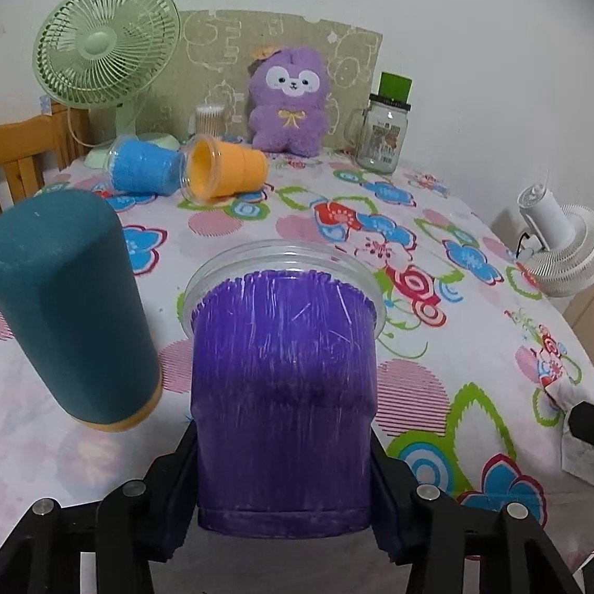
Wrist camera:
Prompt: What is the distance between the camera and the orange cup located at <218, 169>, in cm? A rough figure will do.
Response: 28 centimeters

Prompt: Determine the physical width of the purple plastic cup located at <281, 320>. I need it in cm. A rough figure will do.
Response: 6 centimeters

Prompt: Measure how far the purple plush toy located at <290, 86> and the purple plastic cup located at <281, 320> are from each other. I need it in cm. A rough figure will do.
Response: 53 centimeters

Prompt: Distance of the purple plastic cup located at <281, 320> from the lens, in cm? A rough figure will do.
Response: 9 centimeters

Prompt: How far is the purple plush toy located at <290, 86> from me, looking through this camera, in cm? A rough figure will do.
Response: 41 centimeters

